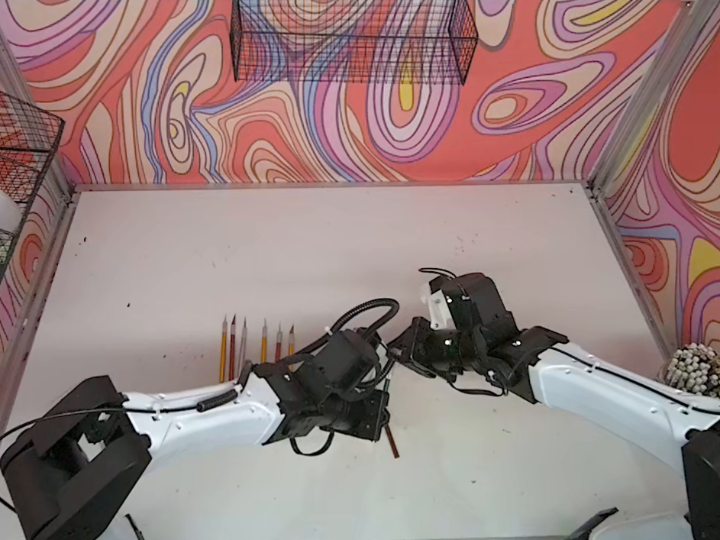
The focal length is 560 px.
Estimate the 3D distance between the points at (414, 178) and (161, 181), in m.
0.569
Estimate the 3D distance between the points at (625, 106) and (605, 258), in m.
0.307
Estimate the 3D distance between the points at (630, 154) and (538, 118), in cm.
21.3
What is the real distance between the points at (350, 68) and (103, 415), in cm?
79.0
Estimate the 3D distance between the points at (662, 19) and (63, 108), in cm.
111.8
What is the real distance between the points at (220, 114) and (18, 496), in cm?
82.6
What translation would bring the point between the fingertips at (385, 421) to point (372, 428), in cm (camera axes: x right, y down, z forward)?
-3.2, -2.2, -9.9
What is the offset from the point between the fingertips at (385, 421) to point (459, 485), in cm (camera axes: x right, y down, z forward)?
11.2, 10.0, 1.0
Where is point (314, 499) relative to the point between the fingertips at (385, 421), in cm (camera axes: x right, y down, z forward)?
-10.6, 11.1, -1.1
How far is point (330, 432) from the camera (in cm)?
73.7
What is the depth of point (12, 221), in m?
0.744
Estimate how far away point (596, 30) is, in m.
1.004
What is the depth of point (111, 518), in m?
0.458
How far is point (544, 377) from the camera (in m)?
0.597
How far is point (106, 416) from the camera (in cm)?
48.8
